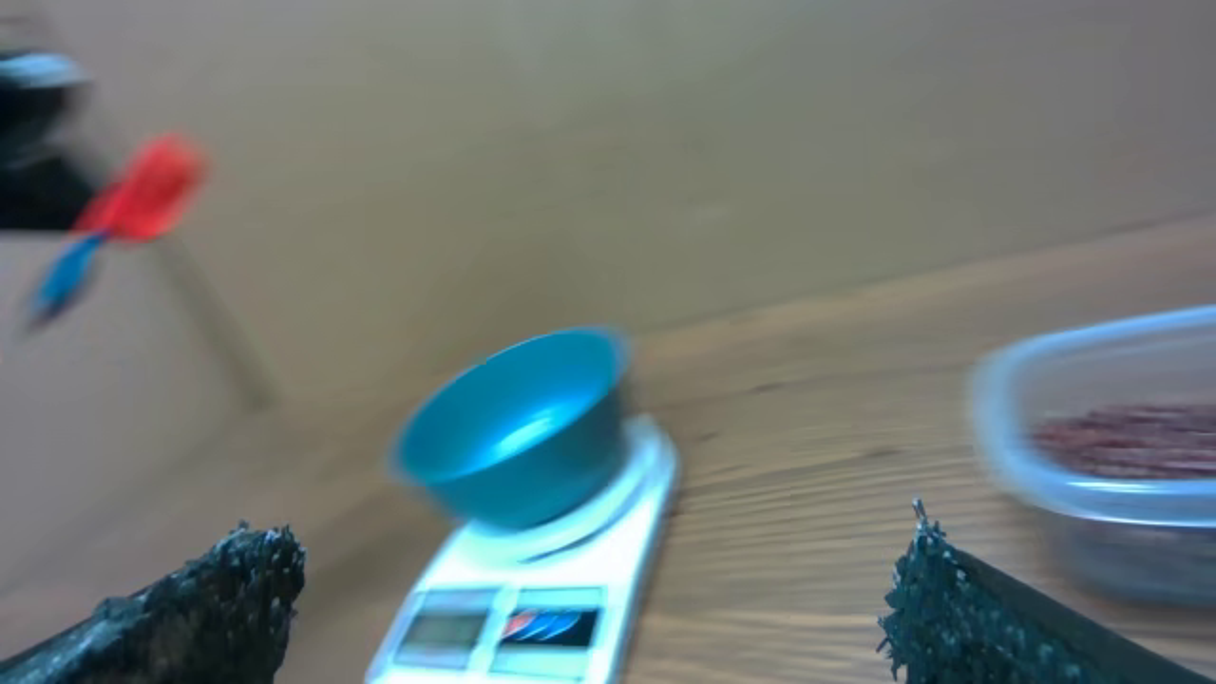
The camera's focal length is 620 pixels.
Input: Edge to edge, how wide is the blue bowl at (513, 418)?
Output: 12.6 cm
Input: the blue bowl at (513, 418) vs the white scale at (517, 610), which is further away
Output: The blue bowl is further.
